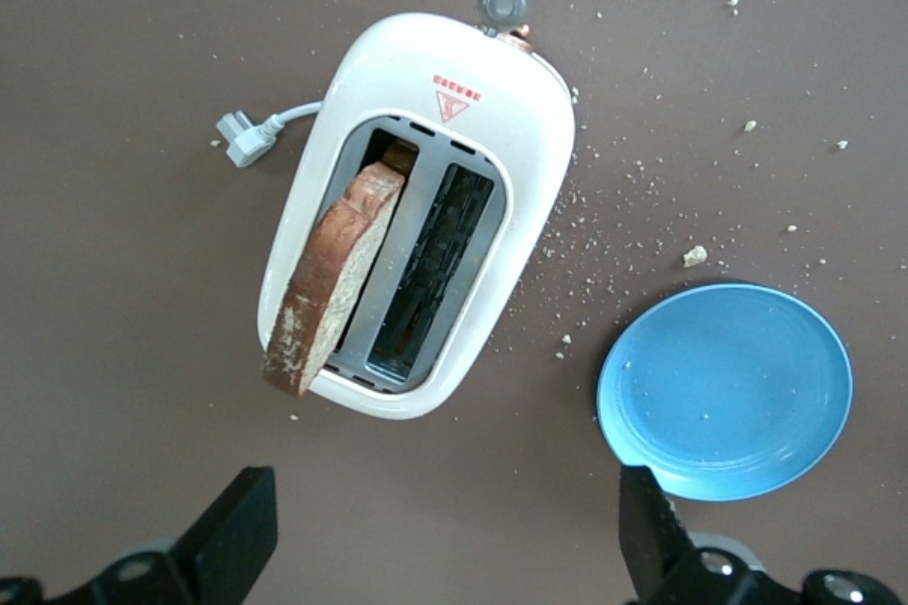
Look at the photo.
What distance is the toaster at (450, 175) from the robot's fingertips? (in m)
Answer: 0.169 m
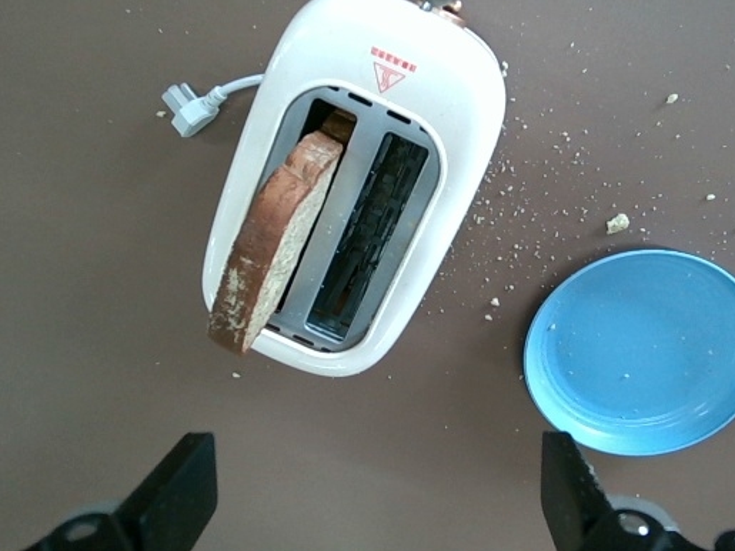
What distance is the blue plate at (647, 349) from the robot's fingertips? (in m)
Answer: 0.383 m
